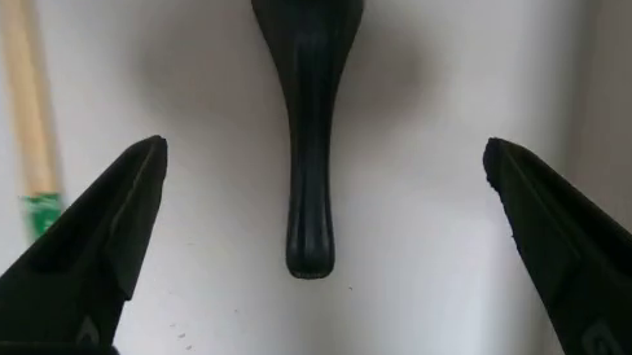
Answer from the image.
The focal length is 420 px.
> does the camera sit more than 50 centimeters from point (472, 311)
nope
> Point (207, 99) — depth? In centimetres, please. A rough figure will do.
18 centimeters
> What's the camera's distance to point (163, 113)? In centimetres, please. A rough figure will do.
19 centimeters
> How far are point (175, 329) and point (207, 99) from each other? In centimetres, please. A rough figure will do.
11 centimeters
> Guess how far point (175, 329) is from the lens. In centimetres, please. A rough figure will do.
20 centimeters
